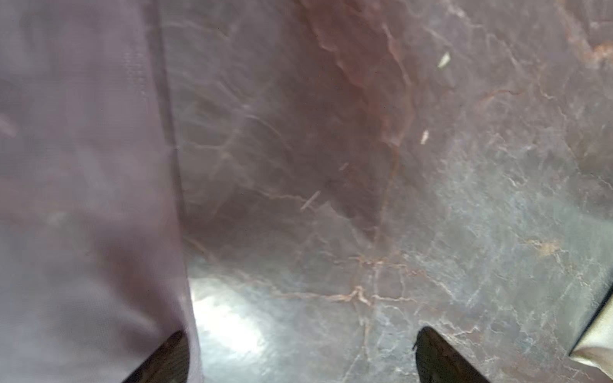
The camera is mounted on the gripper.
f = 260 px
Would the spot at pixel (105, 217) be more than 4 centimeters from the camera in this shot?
Yes.
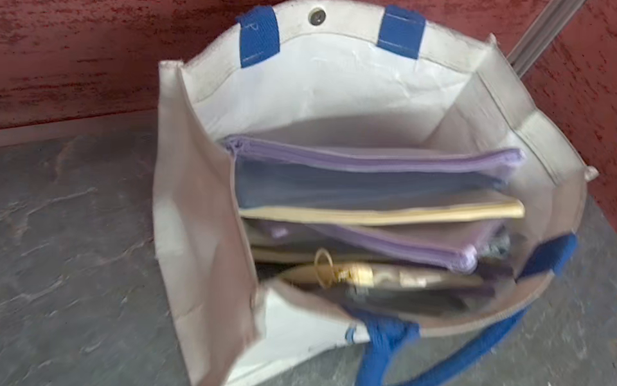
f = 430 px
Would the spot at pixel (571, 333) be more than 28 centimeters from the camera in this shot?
Yes.
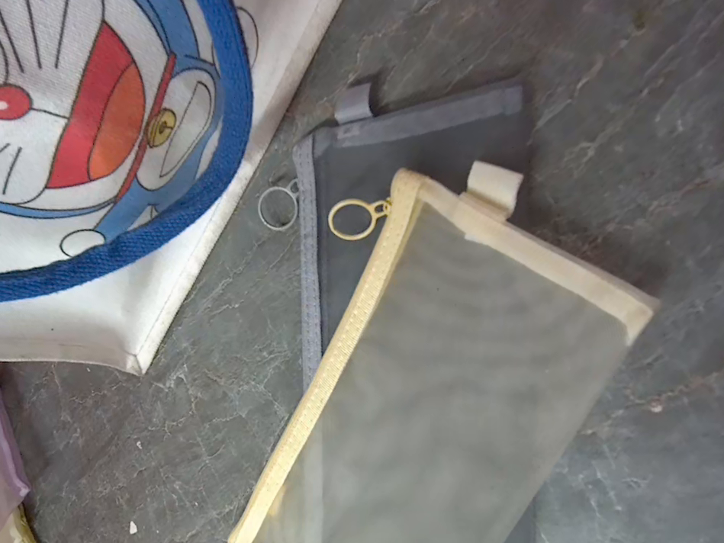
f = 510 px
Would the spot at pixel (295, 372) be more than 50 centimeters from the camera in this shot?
No.
